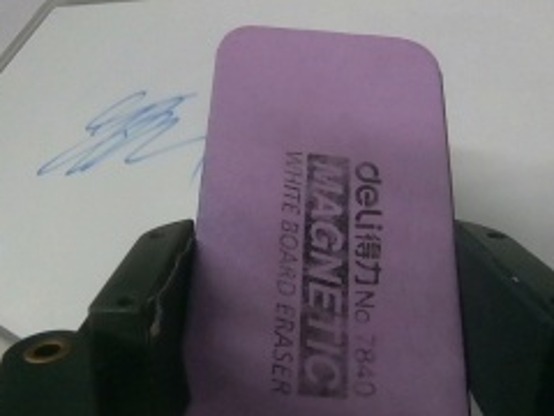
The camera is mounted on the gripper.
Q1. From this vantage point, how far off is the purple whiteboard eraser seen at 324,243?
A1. Roughly 0.091 metres from the viewpoint.

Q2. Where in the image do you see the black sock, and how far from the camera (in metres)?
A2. I can't spot any black sock.

